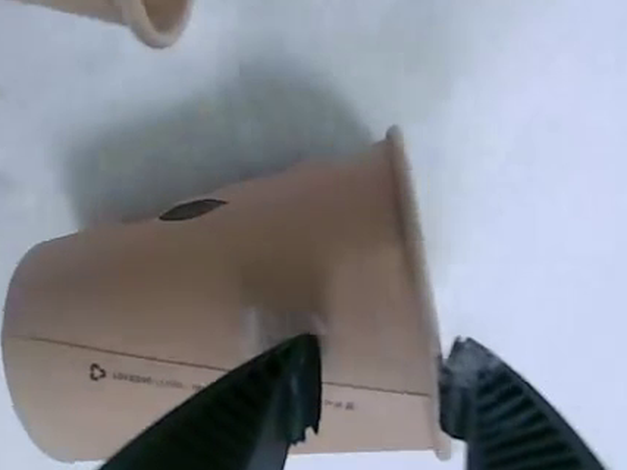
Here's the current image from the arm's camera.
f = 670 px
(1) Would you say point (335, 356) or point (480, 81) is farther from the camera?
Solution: point (480, 81)
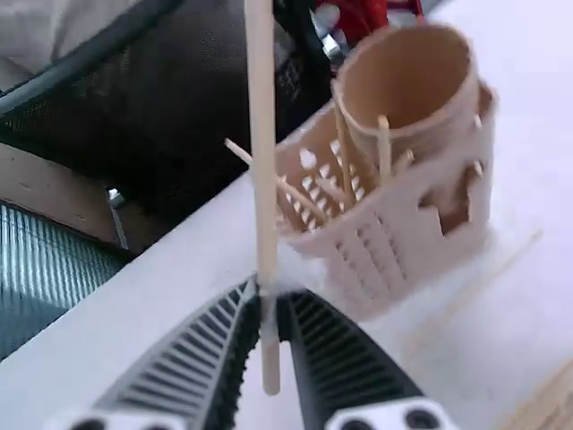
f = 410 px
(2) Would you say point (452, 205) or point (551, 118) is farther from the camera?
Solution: point (551, 118)
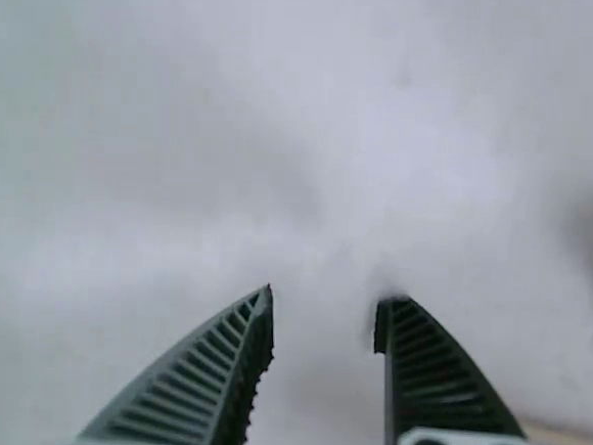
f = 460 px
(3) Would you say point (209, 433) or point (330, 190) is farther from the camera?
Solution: point (330, 190)
